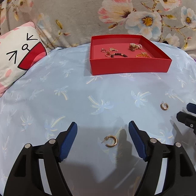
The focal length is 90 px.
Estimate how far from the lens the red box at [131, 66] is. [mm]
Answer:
Looking through the camera, the red box at [131, 66] is about 220 millimetres away.
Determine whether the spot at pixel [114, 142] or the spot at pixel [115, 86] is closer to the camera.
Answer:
Of the two, the spot at pixel [114, 142] and the spot at pixel [115, 86], the one nearest the camera is the spot at pixel [114, 142].
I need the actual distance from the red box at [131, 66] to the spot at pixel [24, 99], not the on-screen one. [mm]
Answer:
Measured in 3D, the distance from the red box at [131, 66] to the spot at pixel [24, 99] is 313 millimetres.
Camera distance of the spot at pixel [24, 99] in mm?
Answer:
Along the camera's viewing axis, the spot at pixel [24, 99] is 206 millimetres out.
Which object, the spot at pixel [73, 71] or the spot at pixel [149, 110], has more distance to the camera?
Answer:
Of the spot at pixel [73, 71] and the spot at pixel [149, 110], the one sitting further away is the spot at pixel [73, 71].
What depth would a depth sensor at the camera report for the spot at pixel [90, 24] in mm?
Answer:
The estimated depth of the spot at pixel [90, 24] from the camera is 374 millimetres.
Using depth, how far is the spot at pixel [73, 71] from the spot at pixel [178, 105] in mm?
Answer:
The spot at pixel [178, 105] lies at a distance from the spot at pixel [73, 71] of about 298 millimetres.
